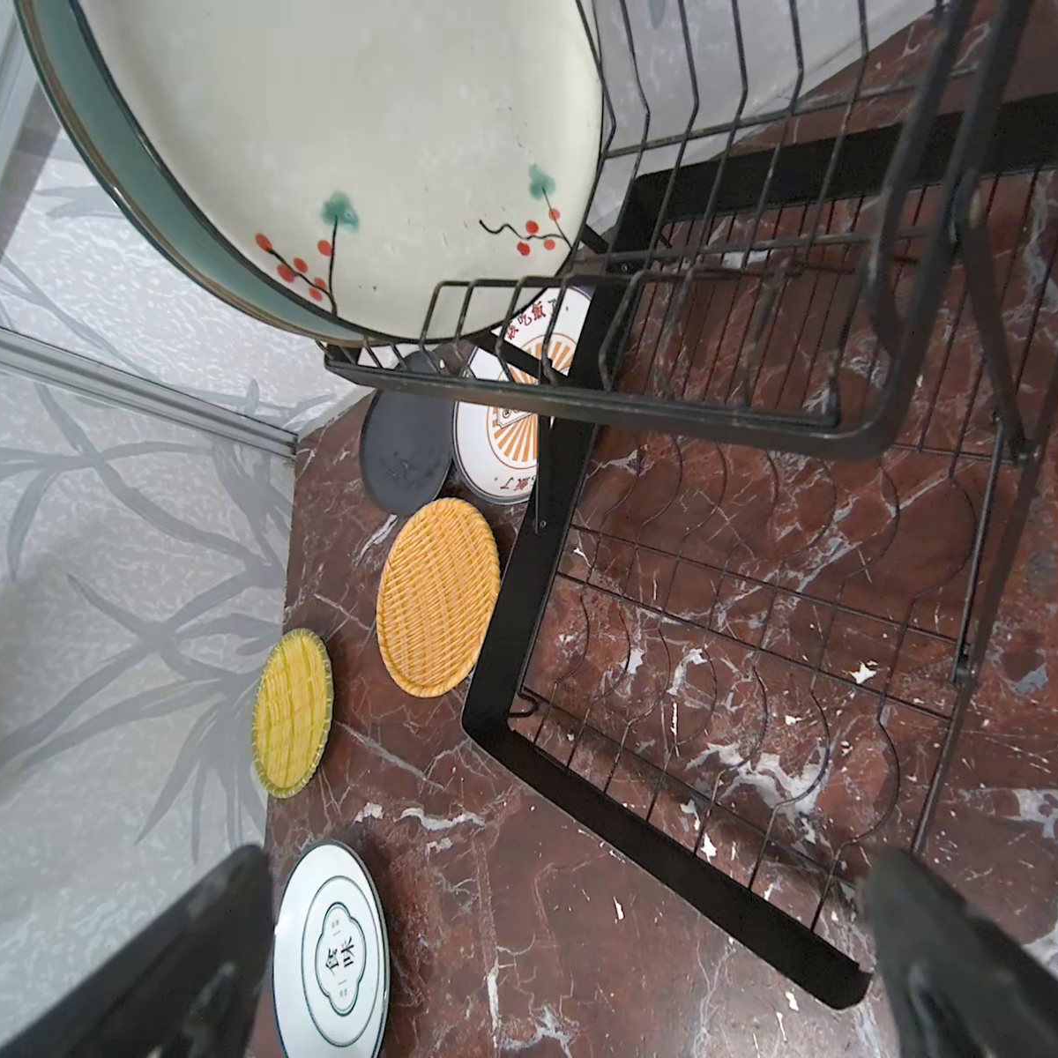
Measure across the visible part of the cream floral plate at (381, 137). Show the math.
Real size ≈ 18.0 cm
Edges: (166, 169), (595, 169)
Size in pixels = 595 − 166 = 429 px
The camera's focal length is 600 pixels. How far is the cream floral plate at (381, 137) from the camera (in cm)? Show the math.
Depth = focal length × real size ÷ size in pixels = 600 × 18.0 ÷ 429 = 25.2 cm
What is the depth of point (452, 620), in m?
0.560
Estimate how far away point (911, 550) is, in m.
0.341
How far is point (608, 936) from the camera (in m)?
0.411
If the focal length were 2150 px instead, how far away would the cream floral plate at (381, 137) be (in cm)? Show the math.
Depth = focal length × real size ÷ size in pixels = 2150 × 18.0 ÷ 429 = 90.2 cm
